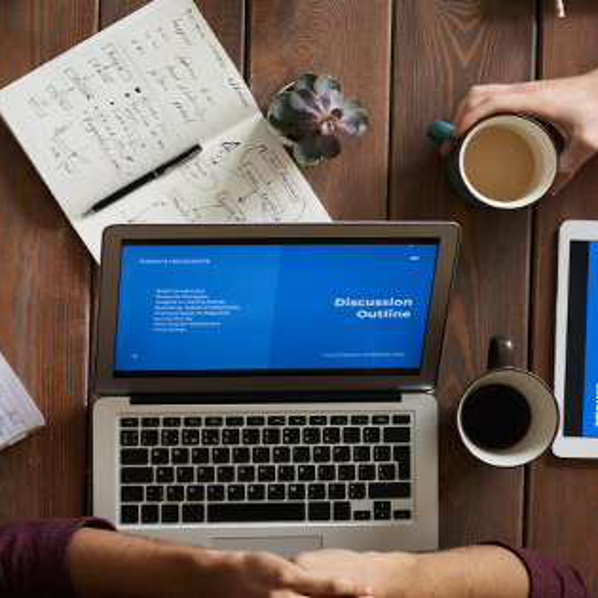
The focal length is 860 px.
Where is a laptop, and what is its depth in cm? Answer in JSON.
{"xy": [272, 382], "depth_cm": 81.0}
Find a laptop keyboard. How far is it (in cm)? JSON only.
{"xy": [266, 469], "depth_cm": 81.9}
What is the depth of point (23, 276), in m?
0.85
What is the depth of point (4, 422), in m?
0.84
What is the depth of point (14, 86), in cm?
84.7
